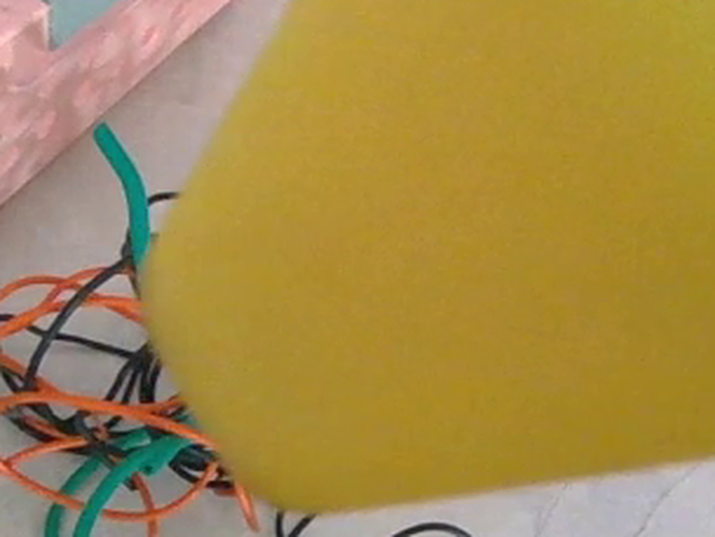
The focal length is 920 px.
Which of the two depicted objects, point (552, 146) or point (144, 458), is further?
point (144, 458)

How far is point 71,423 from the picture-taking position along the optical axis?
0.22 meters

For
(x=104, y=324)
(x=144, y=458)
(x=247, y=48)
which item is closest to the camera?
(x=144, y=458)

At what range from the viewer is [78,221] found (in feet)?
0.84

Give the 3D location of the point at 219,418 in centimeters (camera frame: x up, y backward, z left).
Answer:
(-0.8, -4.7, 0.7)

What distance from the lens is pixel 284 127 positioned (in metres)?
0.04

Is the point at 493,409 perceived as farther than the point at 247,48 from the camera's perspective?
No

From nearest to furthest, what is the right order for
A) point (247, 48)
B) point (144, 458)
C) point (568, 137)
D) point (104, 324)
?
point (568, 137)
point (144, 458)
point (104, 324)
point (247, 48)

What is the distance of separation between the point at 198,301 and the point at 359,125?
0.044 ft

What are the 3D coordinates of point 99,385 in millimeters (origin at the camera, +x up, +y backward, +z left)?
(-29, -234, 63)

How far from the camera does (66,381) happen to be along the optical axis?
232 millimetres

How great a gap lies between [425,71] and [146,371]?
21.0 cm

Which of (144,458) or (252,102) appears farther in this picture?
(144,458)

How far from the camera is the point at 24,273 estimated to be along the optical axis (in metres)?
0.24

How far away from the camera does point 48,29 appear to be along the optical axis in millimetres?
188

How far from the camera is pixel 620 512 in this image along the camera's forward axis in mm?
251

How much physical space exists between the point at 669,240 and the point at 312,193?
1.6cm

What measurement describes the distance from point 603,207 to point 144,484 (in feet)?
0.67

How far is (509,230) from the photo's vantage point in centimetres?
3.6

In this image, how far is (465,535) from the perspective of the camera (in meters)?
0.23

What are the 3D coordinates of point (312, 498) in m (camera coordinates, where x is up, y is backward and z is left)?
(-0.011, -0.045, 0.002)
